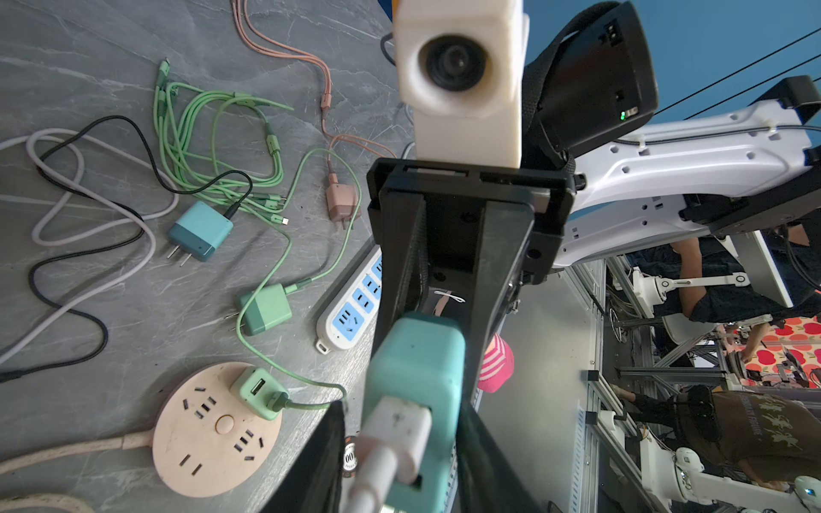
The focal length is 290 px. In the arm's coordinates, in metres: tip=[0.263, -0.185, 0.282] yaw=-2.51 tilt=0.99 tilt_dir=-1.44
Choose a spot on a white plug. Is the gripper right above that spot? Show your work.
White plug: pixel (391, 442)
Where the gripper would land: (397, 417)
Error right in the picture ≈ -0.019 m
Error up in the picture ≈ -0.001 m
Picture right, in the arm's axes = (cos(yaw), sin(yaw)) = (cos(-2.51), sin(-2.51)) = (-0.807, -0.590)
Picture up, in the arm's axes = (-sin(yaw), cos(yaw)) = (0.590, -0.807)
Move = error right × picture right + error up × picture up = -0.019 × (-0.807, -0.590) + (-0.001) × (0.590, -0.807) = (0.015, 0.012) m
Goal = tip + move = (0.263, -0.185) + (0.015, 0.012) = (0.278, -0.173) m
Length of the move = √(0.015² + 0.012²) = 0.019 m
Lined up (within 0.02 m)? 0.019 < 0.02, so yes
